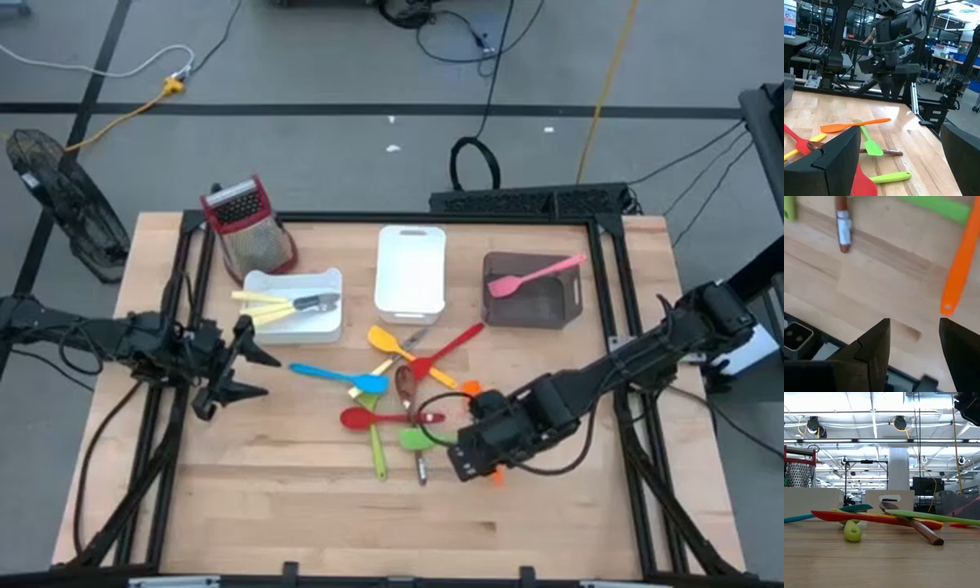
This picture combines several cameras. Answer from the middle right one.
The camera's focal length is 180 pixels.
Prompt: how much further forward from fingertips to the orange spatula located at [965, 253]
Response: about 5.9 cm

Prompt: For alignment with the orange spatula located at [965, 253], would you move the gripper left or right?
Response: right

